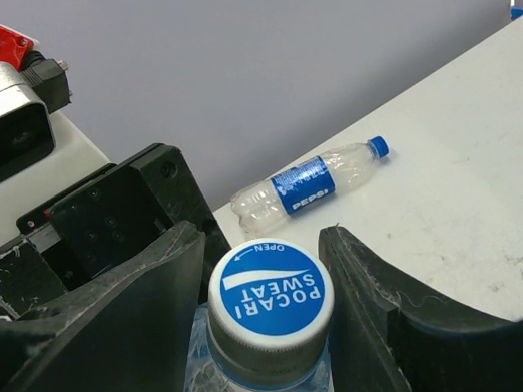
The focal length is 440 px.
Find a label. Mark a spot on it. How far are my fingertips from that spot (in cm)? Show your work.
Where the fingertips would meet: at (260, 233), depth ~ 14.9 cm
Label: at (303, 184), depth ~ 59.8 cm
Forward = object depth - fingertip depth = 59.8 - 14.9 = 44.9 cm
Right of the fingertips ~ 4.9 cm
Down from the fingertips ~ -1.1 cm
Straight-line distance = sqrt(forward**2 + right**2 + down**2) = sqrt(44.9**2 + 4.9**2 + (-1.1)**2) = 45.2 cm
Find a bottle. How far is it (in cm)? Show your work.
Pixel: (342, 167)
Edge pixels: (239, 218), (387, 145)
Size in pixels = sqrt((387 - 239)**2 + (218 - 145)**2) = 165 px
Physical size ~ 23.9 cm
Depth = focal length * physical size / size in pixels = 440 * 23.9 / 165 = 63.7 cm
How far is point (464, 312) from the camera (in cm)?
7.5
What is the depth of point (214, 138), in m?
0.692
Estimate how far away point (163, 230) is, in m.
0.202
